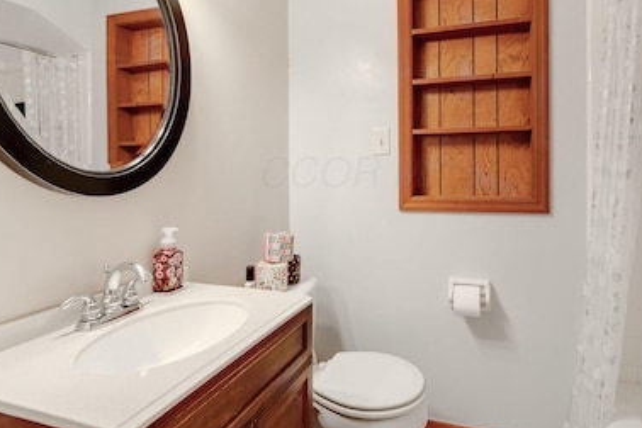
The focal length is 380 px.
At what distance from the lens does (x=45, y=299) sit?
0.99 metres

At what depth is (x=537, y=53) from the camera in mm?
1350

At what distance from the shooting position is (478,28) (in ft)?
4.82

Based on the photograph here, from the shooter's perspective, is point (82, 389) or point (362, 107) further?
point (362, 107)

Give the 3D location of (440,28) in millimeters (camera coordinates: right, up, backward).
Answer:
(535, 824, -1516)

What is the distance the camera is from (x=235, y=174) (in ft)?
5.10

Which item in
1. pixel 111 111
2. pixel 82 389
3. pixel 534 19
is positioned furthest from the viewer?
pixel 534 19

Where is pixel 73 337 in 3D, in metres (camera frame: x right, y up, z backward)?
(-0.52, -0.25, -0.95)

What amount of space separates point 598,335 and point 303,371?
3.23 feet

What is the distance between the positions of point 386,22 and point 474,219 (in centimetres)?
97

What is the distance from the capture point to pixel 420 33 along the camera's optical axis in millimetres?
1556

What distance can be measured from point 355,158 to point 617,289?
1117mm

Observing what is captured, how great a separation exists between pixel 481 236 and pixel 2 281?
150cm

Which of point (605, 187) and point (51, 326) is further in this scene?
point (605, 187)

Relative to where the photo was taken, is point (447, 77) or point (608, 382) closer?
point (608, 382)

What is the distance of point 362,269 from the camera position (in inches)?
71.1

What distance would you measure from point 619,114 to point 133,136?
1502mm

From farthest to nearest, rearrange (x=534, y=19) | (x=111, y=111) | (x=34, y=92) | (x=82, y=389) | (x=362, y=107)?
1. (x=362, y=107)
2. (x=534, y=19)
3. (x=111, y=111)
4. (x=34, y=92)
5. (x=82, y=389)

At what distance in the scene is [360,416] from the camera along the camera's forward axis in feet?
4.17

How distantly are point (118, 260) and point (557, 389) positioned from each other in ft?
5.48

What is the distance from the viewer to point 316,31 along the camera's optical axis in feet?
5.77

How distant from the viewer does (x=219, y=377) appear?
82 centimetres

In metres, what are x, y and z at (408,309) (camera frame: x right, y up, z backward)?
(0.42, -0.42, -1.73)
